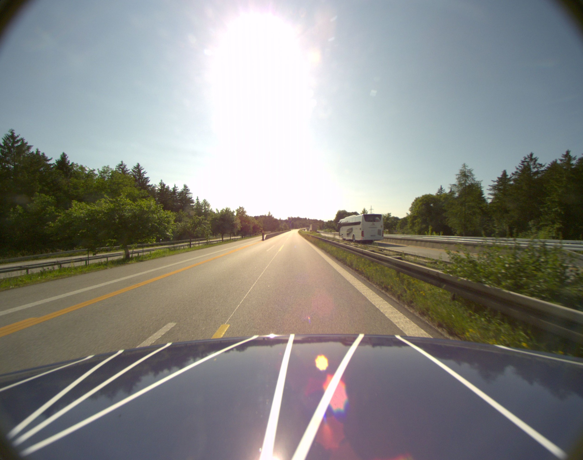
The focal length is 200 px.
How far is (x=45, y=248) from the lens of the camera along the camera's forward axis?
25632 millimetres

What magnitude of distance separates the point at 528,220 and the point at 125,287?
81.1 metres

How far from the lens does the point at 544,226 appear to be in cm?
4231

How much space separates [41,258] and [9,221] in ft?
48.0

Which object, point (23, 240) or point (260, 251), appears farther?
point (23, 240)

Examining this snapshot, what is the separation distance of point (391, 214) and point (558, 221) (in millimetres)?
36722

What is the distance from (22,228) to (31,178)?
37.7 feet

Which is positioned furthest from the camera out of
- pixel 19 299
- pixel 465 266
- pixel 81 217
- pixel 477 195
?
pixel 477 195

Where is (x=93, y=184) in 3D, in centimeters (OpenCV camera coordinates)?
(-3961, -951, 4076)

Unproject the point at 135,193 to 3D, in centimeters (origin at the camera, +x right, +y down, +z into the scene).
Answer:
(-3018, -751, 3921)

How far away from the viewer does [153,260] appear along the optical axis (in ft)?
40.6

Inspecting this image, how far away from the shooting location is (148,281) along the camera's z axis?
709cm

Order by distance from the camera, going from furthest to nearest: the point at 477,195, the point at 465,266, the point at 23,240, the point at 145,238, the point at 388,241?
the point at 23,240 > the point at 477,195 > the point at 388,241 > the point at 145,238 > the point at 465,266

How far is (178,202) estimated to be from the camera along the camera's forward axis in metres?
74.8

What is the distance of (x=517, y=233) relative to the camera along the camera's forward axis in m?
54.3

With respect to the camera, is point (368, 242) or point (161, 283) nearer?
point (161, 283)

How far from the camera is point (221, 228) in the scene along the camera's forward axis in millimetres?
31658

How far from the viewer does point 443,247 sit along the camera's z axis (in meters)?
16.0

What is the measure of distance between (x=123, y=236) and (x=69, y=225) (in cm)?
274

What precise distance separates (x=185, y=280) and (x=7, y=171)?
1823 inches

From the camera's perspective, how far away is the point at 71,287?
650 cm

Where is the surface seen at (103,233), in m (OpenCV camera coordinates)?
(-11.02, 0.10, 11.91)

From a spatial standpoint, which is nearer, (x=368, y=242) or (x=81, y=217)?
(x=81, y=217)
